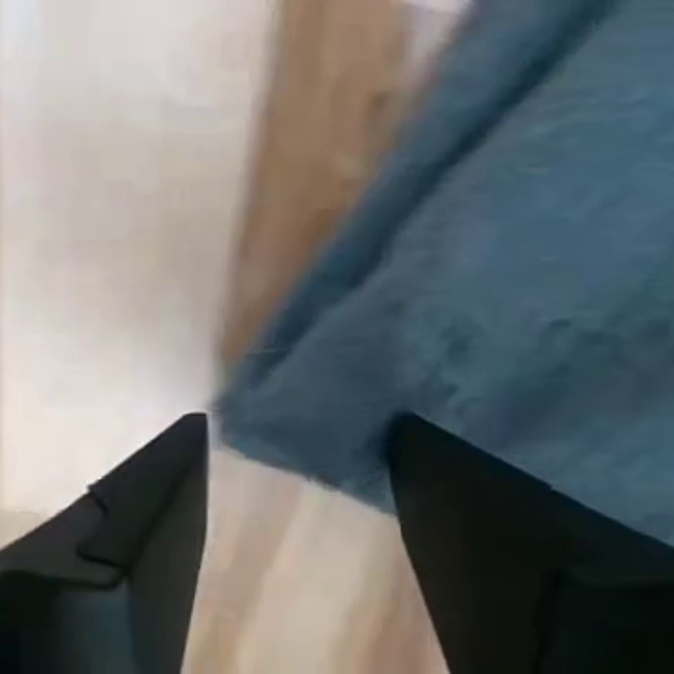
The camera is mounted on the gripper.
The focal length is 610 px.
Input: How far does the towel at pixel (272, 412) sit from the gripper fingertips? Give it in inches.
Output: 0.6 inches
